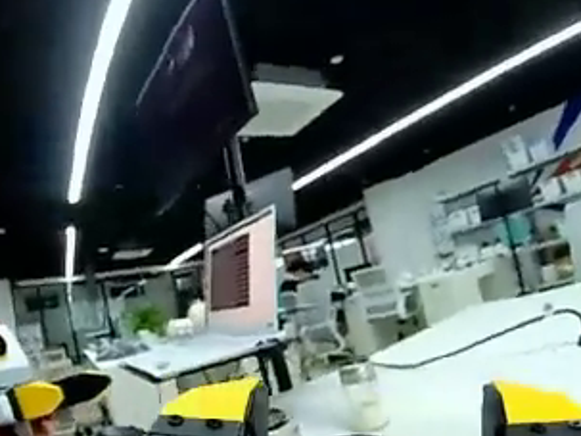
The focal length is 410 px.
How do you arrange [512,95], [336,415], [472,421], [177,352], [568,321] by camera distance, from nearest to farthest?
[472,421] < [336,415] < [568,321] < [177,352] < [512,95]

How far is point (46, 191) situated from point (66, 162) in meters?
0.883

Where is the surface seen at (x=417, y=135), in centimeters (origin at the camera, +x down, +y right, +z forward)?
(-111.4, 167.7, 516.7)

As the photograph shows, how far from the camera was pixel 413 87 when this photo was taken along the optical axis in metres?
4.148

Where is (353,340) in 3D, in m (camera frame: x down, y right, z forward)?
(1.290, 0.627, 4.077)

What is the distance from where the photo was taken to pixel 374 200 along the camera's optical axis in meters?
5.600

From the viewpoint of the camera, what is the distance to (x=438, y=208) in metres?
5.300

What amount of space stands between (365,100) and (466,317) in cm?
361.5

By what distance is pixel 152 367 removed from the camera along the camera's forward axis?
0.655 metres

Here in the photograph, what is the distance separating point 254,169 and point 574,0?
13.977 ft

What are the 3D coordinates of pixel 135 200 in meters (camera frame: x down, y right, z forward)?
(-0.215, -2.145, 5.273)

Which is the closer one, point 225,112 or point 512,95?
point 225,112

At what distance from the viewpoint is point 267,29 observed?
296.2cm

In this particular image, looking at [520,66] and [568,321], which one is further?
[520,66]

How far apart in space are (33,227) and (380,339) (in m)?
5.165

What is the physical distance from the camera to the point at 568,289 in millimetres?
921

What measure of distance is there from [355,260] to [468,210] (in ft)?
5.546

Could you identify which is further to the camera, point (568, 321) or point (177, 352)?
point (177, 352)

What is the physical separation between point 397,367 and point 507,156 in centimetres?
519.1

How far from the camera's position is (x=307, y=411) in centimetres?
60.0

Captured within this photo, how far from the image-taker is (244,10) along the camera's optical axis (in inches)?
106.72

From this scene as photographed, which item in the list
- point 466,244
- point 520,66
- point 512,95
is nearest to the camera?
point 520,66

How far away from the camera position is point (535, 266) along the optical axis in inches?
174.40
